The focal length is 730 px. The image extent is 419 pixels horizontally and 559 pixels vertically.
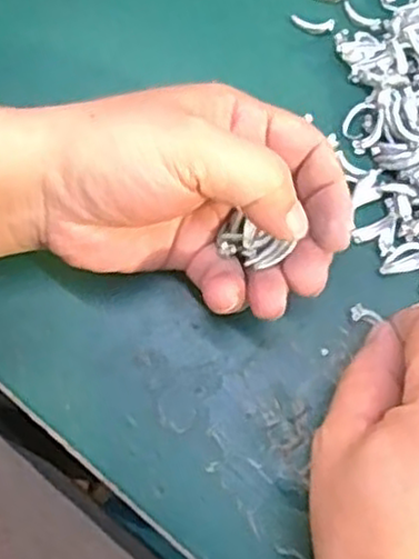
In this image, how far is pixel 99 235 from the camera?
0.248 metres

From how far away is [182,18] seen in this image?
327mm

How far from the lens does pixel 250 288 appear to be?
0.836 ft

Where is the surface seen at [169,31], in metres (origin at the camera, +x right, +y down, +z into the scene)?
(-0.019, -0.116, 0.325)

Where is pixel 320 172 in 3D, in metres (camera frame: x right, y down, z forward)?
(0.040, -0.039, 0.261)

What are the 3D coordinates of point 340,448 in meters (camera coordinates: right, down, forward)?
(0.040, 0.050, 0.242)

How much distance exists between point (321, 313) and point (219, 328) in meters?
0.040

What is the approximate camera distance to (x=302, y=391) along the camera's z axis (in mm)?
287

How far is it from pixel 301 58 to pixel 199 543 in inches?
7.86

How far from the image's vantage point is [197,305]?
293 mm

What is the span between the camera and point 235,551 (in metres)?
0.276

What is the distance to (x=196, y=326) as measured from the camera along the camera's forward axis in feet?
0.955

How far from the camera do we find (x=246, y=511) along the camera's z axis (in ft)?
0.913

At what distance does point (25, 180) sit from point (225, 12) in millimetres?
147

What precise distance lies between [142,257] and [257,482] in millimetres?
90

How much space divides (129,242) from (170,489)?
0.297 feet

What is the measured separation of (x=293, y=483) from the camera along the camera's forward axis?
279mm

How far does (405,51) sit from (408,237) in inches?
3.27
